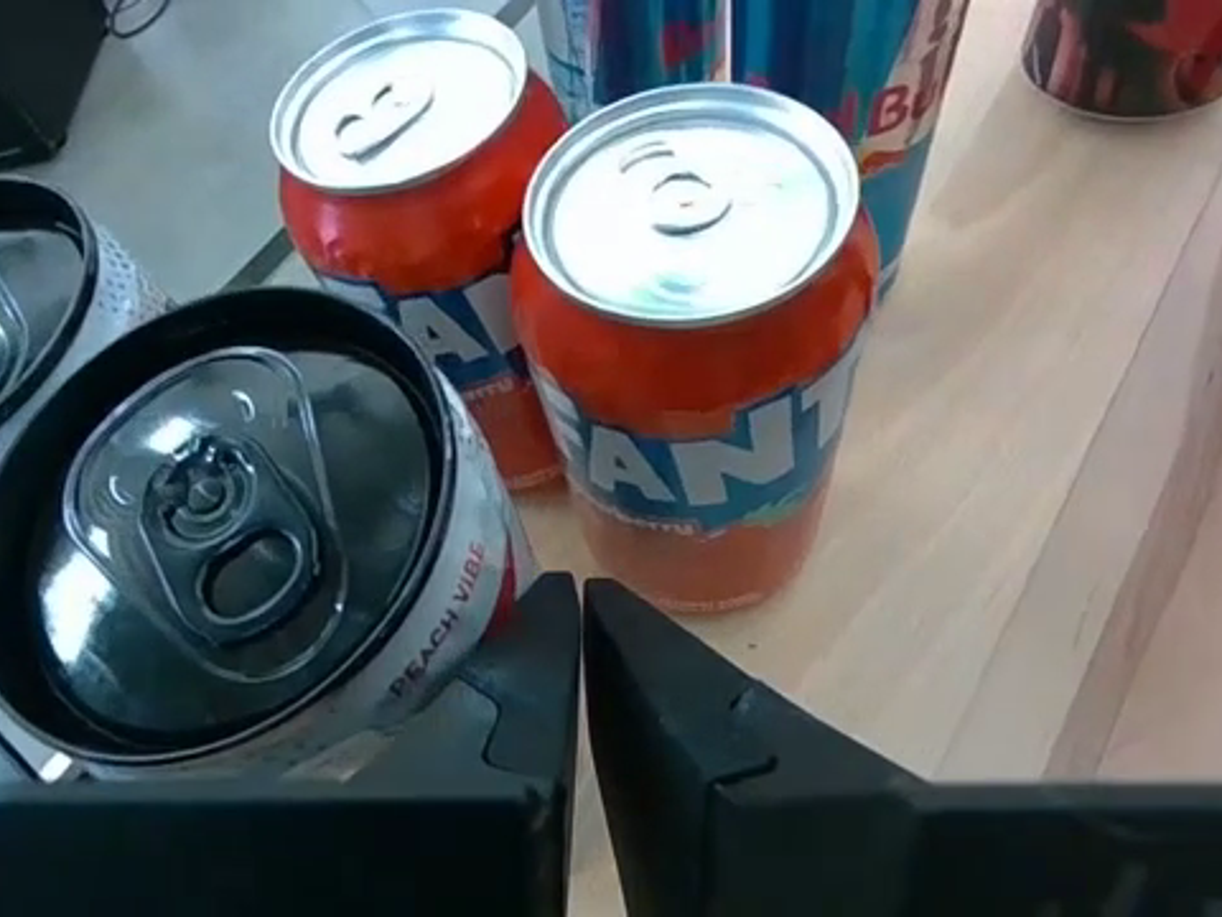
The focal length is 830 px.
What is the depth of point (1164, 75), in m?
0.25
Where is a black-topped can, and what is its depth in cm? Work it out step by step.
Position in the image: (250, 556)
Endpoints: (125, 339), (328, 747)
Apparent span = sqrt((328 - 125)^2 + (747 - 339)^2) = 456 px
True span: about 5.6 cm
Distance = focal length * true span / apparent span = 830 * 5.6 / 456 = 10.2 cm
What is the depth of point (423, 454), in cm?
9.8
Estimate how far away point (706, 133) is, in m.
0.14
